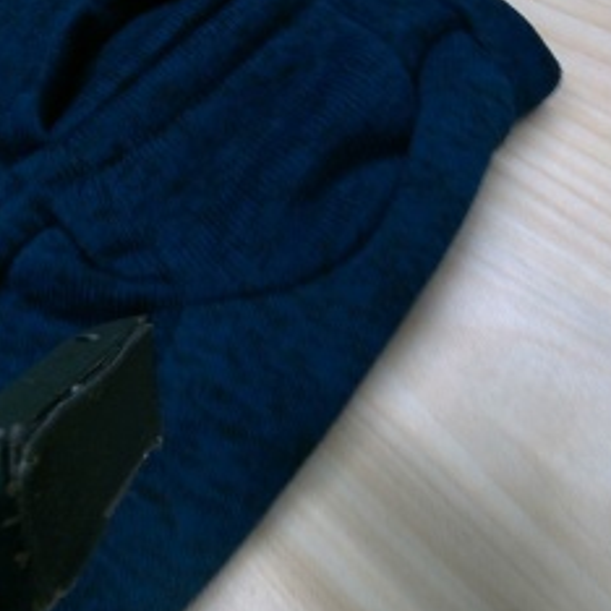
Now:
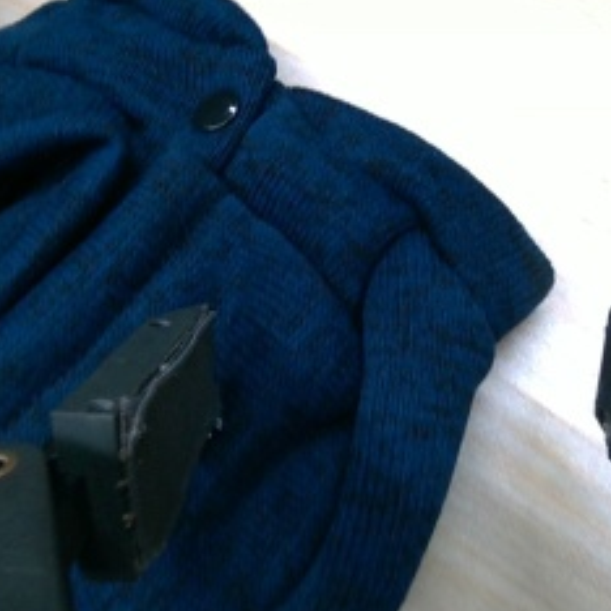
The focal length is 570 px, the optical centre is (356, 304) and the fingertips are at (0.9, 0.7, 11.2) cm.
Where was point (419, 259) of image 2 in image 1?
[462, 43]
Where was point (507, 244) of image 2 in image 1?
[529, 42]
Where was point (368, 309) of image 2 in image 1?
[424, 68]
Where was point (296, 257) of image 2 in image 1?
[372, 35]
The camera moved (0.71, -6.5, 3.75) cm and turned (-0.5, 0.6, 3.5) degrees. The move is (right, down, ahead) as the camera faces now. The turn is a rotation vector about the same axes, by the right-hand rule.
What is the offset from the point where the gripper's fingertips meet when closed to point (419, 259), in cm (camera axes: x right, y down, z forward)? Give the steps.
In image 1: (462, 43)
Lens distortion: small
Corrected for the turn = (462, 43) rotated by (0.5, -0.6, -3.5) degrees = (440, 32)
Disparity in y = 32 - 259 = -227 px
Pixels from centre = 32 - 304 = -272 px
Depth = (focal length · move down - pixels from centre · move ahead) / disparity = (570 · (-6.5) - (-272) · 3.75) / (-227) = (-3705 - (-1020)) / (-227) = -2685 / (-227) = 11.8 cm
Right of the camera = (x - centre x) · depth / focal length = (419 - 356) · 11.8 / 570 = 1.3 cm
Down from the camera = (y - centre y) · depth / focal length = (259 - 304) · 11.8 / 570 = -0.9 cm
Offset = (right, down, depth) - fingertips = (1.3, -0.9, 11.8) - (0.9, 0.7, 11.2) = (0.4, -1.6, 0.6) cm
Is that point where the fingertips would close? maybe
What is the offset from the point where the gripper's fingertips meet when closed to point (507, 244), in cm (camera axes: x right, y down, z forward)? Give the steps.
In image 1: (529, 42)
Lens distortion: small
Corrected for the turn = (529, 42) rotated by (0.5, -0.6, -3.5) degrees = (507, 27)
Disparity in y = 27 - 244 = -217 px
Pixels from centre = 27 - 304 = -277 px
Depth = (focal length · move down - pixels from centre · move ahead) / disparity = (570 · (-6.5) - (-277) · 3.75) / (-217) = (-3705 - (-1038.75)) / (-217) = -2666.25 / (-217) = 12.3 cm
Right of the camera = (x - centre x) · depth / focal length = (507 - 356) · 12.3 / 570 = 3.3 cm
Down from the camera = (y - centre y) · depth / focal length = (244 - 304) · 12.3 / 570 = -1.3 cm
Offset = (right, down, depth) - fingertips = (3.3, -1.3, 12.3) - (0.9, 0.7, 11.2) = (2.4, -2.0, 1.1) cm
Is that point where the fingertips would close? no
